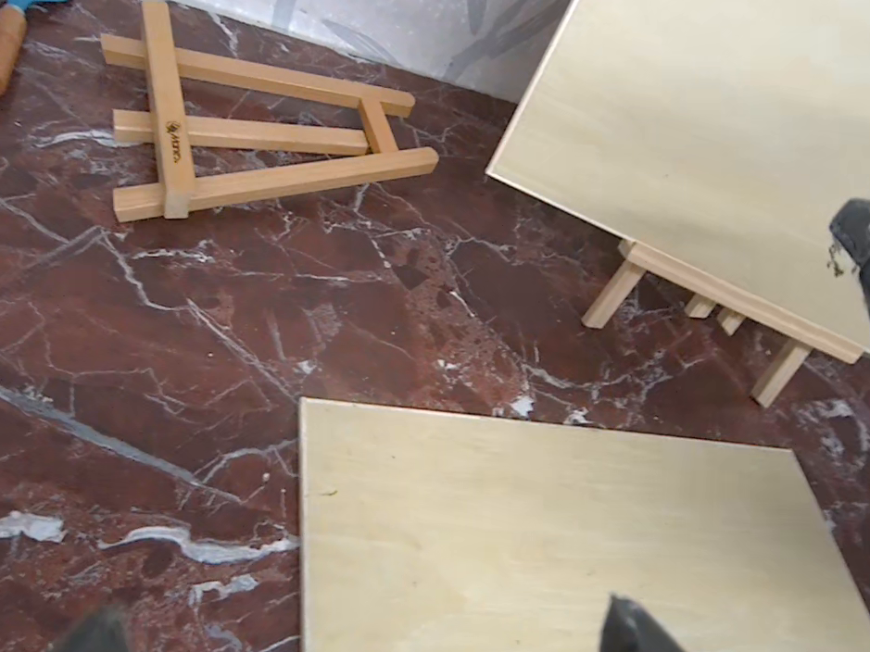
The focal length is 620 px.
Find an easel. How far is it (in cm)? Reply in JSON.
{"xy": [374, 159], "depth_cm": 53.1}
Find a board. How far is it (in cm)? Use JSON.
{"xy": [856, 17], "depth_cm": 42.7}
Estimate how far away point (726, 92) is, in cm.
45.1
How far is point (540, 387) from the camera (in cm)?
49.7
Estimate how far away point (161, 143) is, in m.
0.43
